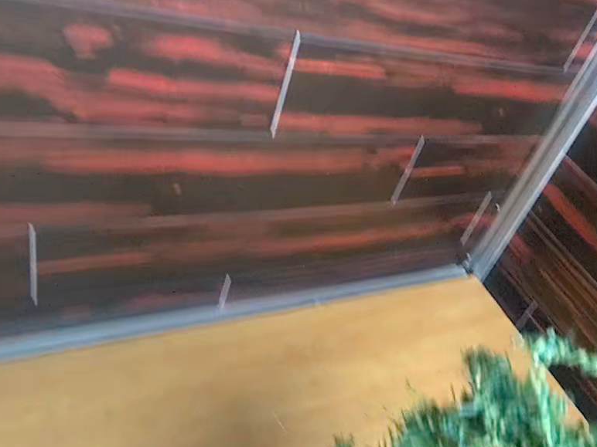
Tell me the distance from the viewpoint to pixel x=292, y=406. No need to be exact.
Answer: 65 centimeters
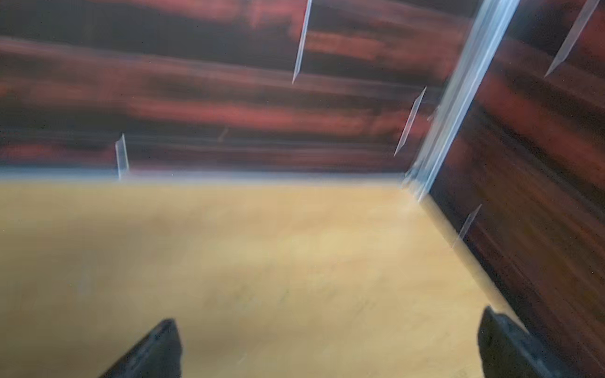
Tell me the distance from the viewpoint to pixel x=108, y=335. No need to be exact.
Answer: 30 centimeters
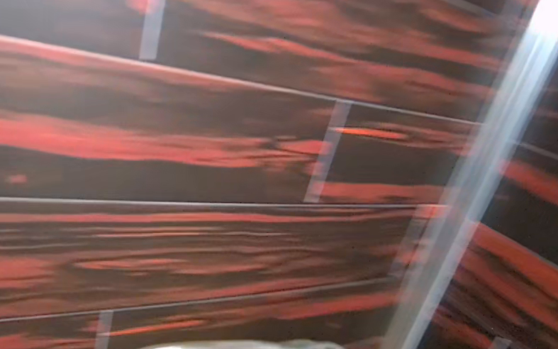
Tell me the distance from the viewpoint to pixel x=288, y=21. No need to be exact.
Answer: 44 centimeters
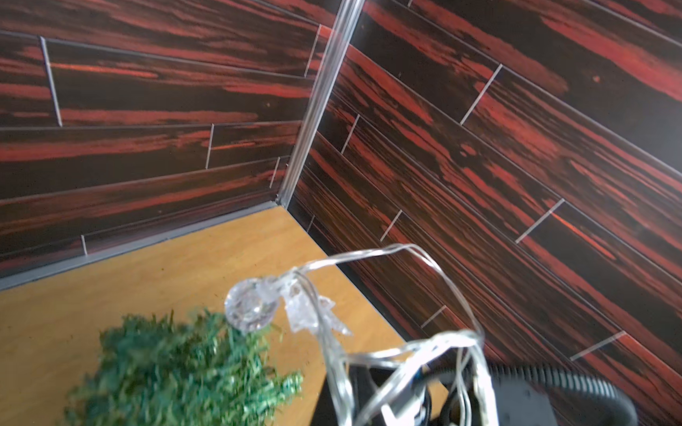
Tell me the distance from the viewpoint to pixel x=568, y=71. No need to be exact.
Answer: 43 centimeters
